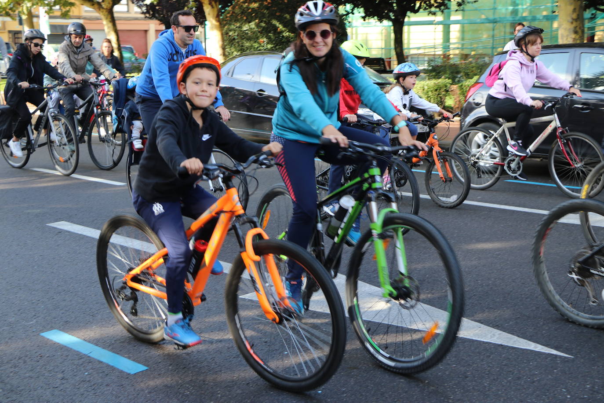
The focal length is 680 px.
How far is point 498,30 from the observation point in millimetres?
27016

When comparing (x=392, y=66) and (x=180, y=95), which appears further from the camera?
(x=392, y=66)

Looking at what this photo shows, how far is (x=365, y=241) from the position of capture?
3.36m

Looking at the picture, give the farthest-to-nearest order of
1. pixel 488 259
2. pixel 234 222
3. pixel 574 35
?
1. pixel 574 35
2. pixel 488 259
3. pixel 234 222

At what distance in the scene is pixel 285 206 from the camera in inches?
182

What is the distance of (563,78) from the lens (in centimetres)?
837

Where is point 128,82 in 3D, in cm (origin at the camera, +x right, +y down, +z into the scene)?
(-213, -146, 842)

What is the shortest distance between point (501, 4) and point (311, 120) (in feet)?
84.8

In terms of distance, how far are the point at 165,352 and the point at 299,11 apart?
2002 millimetres

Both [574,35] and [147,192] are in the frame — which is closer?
[147,192]

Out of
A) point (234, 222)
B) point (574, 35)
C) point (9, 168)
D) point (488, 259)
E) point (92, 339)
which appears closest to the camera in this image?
point (234, 222)

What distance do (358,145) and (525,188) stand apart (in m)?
5.35

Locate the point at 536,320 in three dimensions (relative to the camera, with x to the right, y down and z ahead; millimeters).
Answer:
(1382, 699, 4027)

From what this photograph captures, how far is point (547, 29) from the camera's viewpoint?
2580cm

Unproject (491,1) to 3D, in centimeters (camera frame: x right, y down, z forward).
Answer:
(756, -798, 2736)

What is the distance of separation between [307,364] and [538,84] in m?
6.56

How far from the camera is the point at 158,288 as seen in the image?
12.1ft

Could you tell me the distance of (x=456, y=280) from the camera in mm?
3037

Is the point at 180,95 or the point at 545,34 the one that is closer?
the point at 180,95

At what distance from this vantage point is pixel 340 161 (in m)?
4.04

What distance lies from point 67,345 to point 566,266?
2885 mm

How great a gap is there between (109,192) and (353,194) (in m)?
5.28

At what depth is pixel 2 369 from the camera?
358 cm
